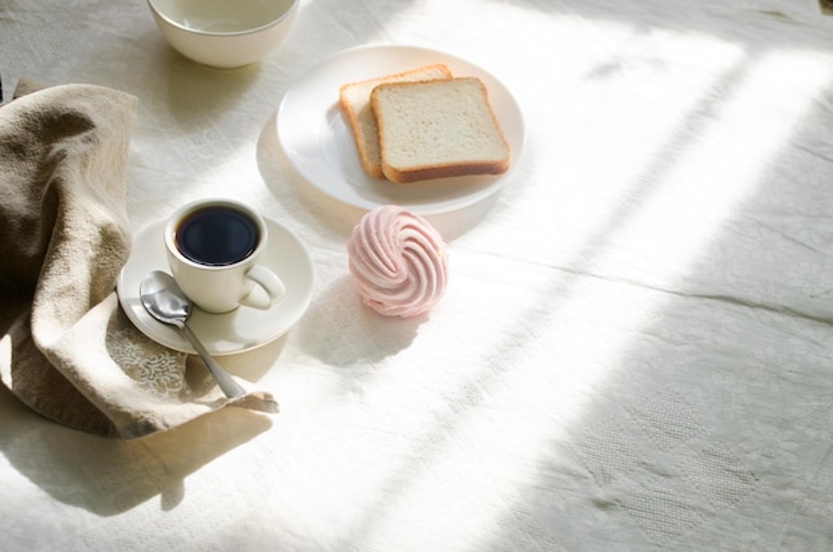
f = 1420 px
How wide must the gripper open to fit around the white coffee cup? 7.3 centimeters
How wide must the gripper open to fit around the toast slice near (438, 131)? 10.8 centimeters
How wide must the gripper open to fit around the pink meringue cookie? 7.0 centimeters
